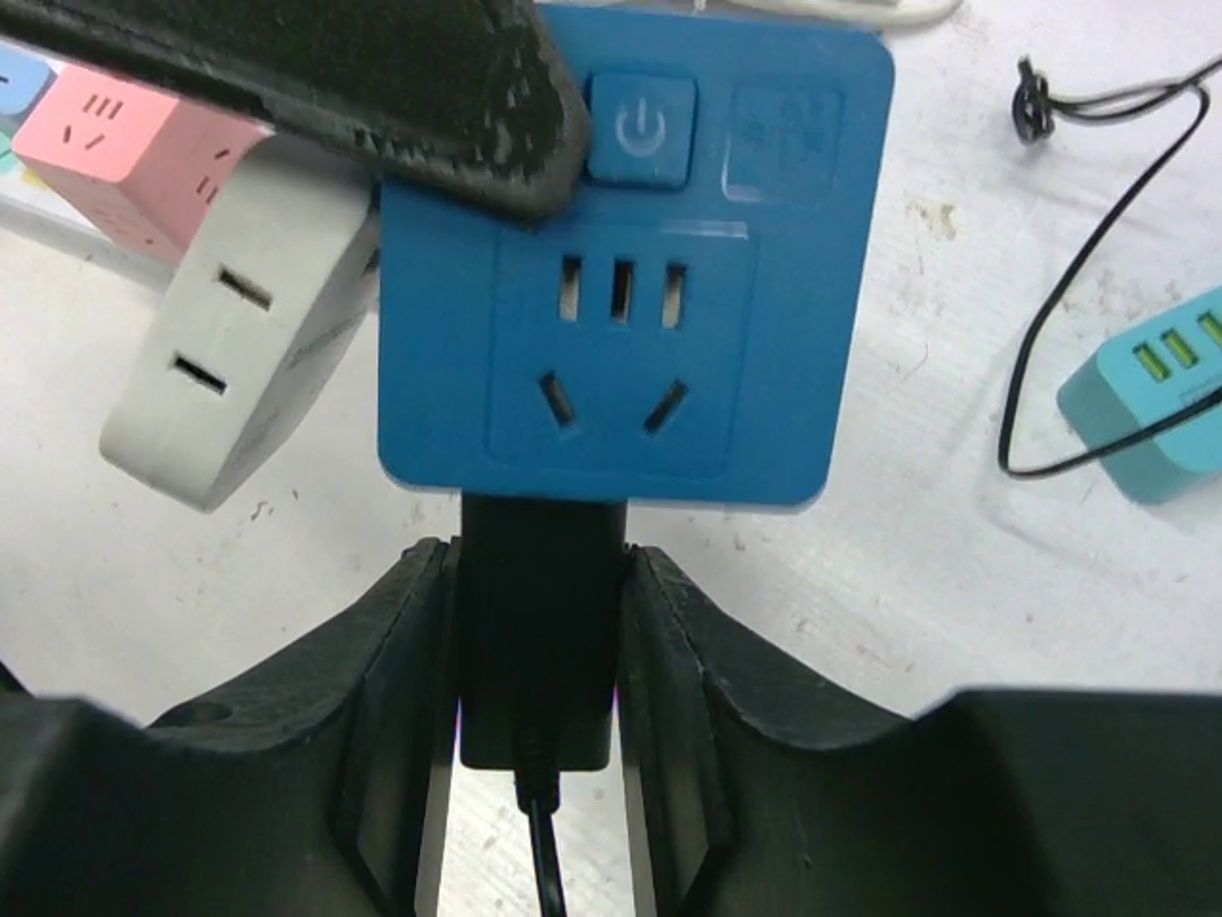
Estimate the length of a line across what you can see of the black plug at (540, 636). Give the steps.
Physical size ~ 2.4 cm
Opposite edges: (462, 632), (616, 640)
Size in the image = sqrt((616 - 462)**2 + (640 - 632)**2) = 154 px
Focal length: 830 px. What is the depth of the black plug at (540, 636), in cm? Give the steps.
Depth = focal length * physical size / size in the image = 830 * 2.4 / 154 = 12.9 cm
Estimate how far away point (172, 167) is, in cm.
29.2
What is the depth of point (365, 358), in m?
0.341
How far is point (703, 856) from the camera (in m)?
0.076
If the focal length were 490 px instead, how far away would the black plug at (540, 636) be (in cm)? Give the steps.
Depth = focal length * physical size / size in the image = 490 * 2.4 / 154 = 7.6 cm
